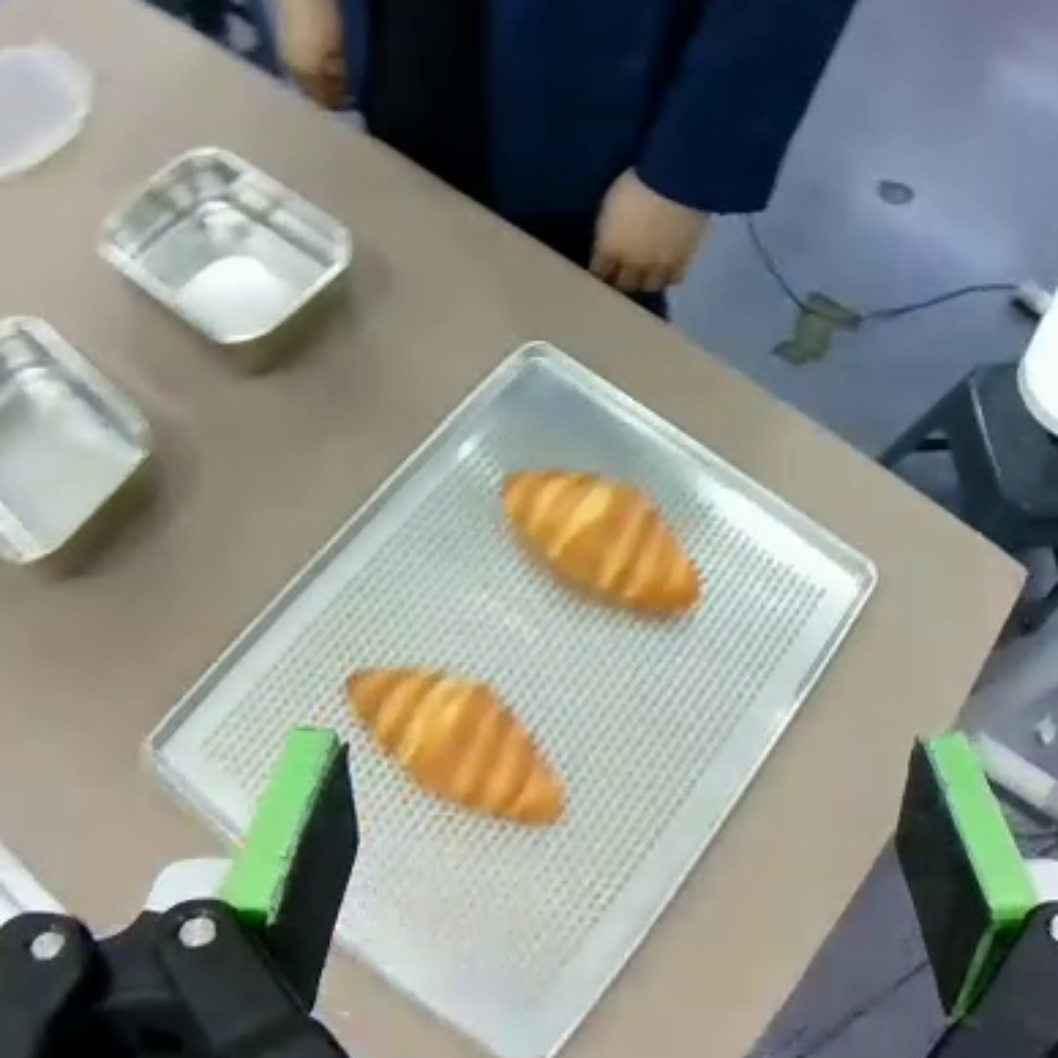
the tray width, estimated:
311mm.
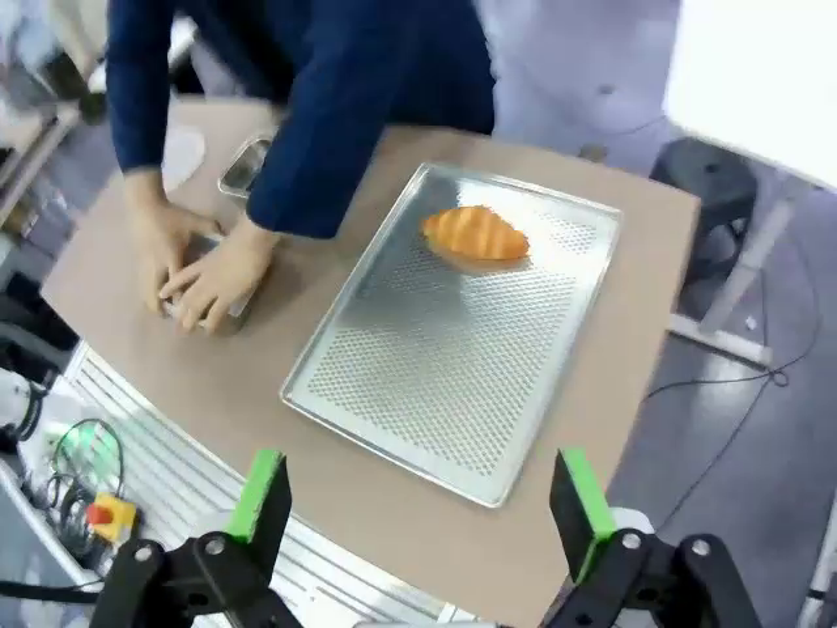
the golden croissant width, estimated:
72mm.
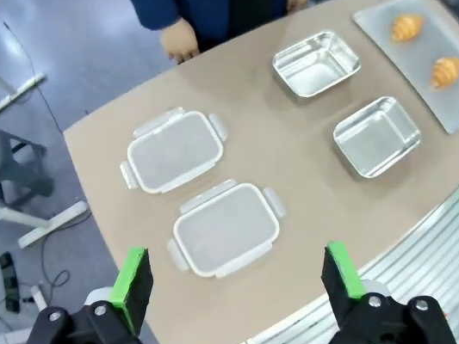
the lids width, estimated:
160mm.
